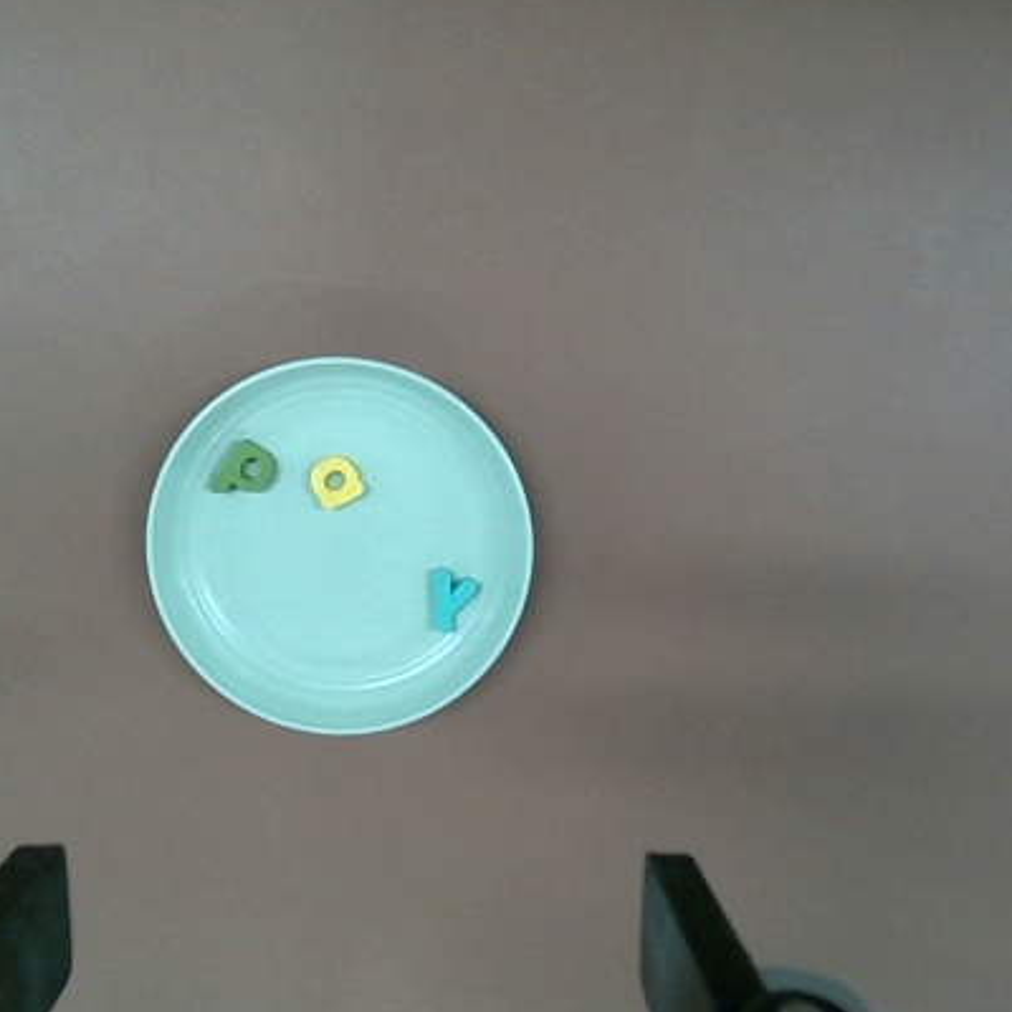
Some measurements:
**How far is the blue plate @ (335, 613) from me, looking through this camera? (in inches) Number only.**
21.0

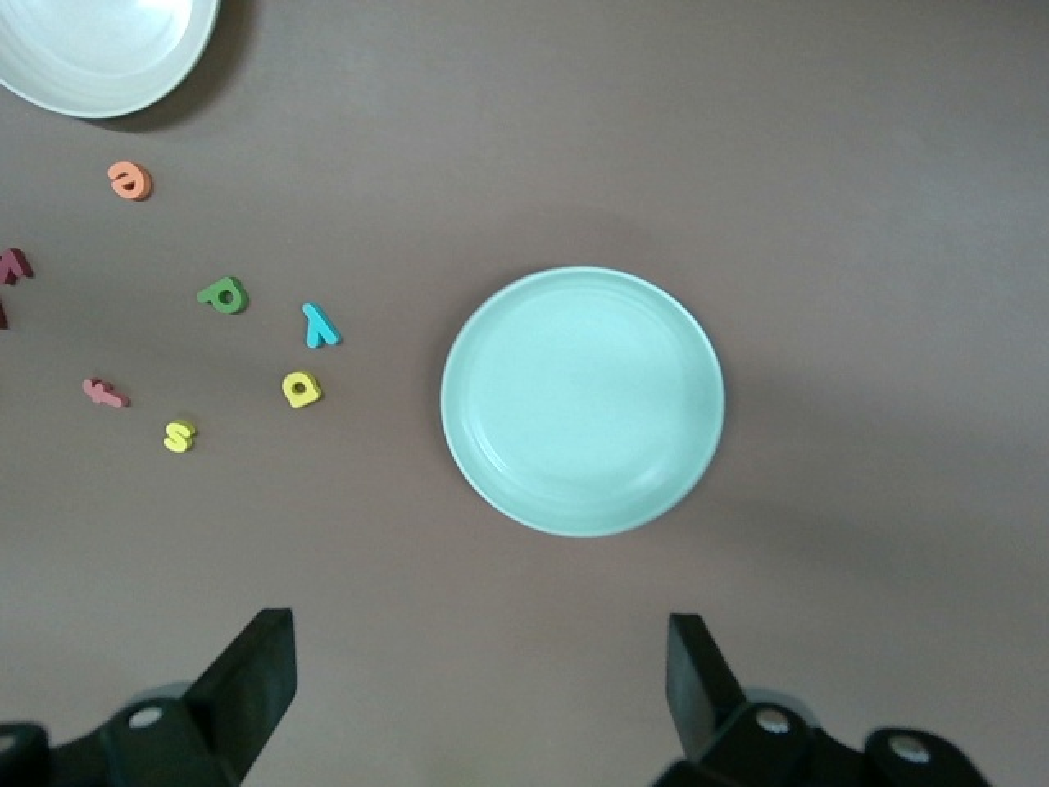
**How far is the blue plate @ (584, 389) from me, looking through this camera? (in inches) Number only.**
18.4

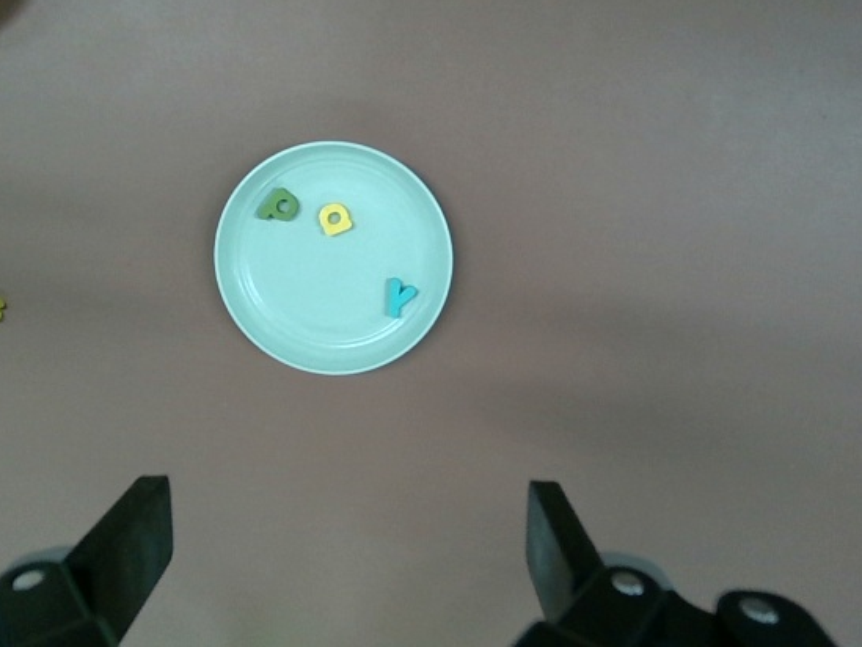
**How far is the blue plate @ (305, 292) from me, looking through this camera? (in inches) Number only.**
21.1

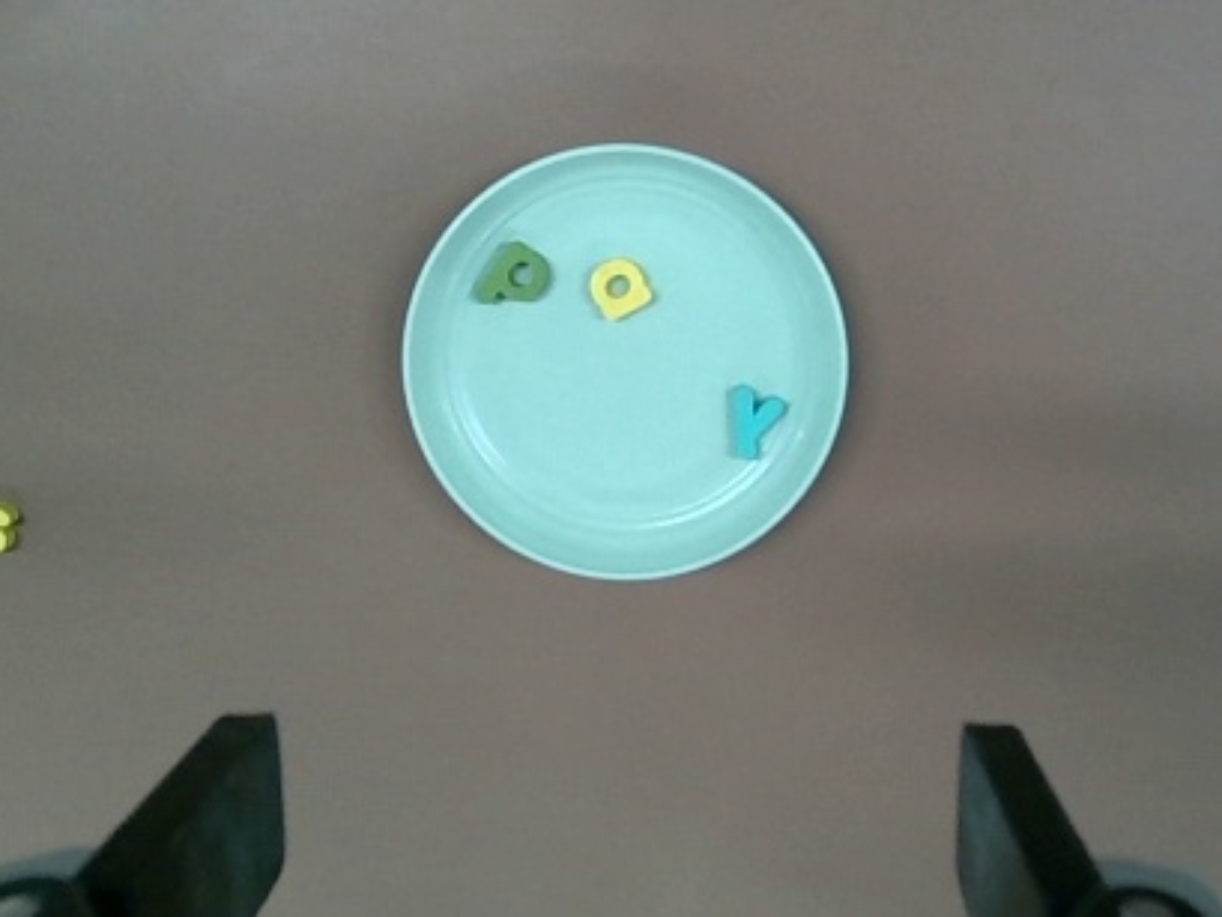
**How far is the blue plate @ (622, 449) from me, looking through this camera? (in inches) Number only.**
21.5

